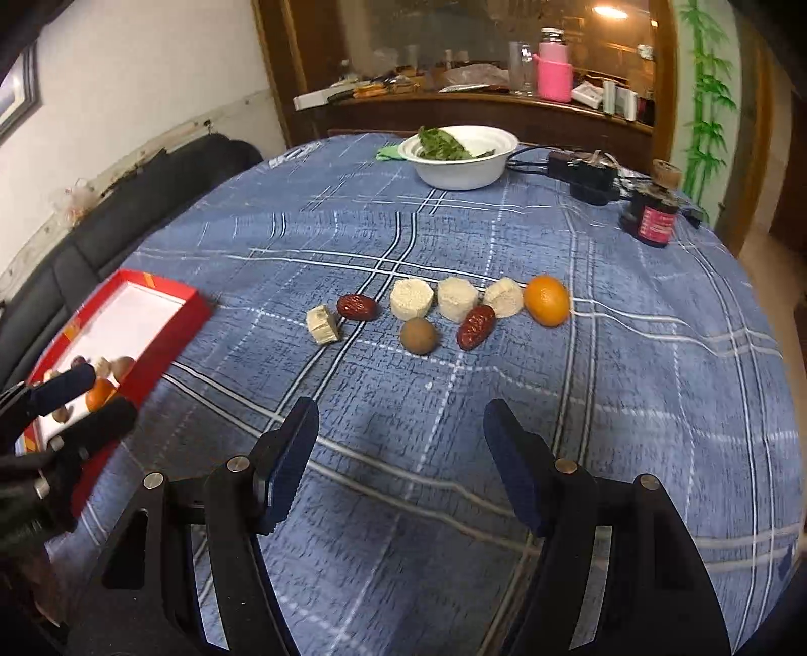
[INFO] the brown round fruit at [418, 335] width across (inches): 0.9
[INFO] camera depth of the wooden sideboard at [536, 121] (inches): 20.7
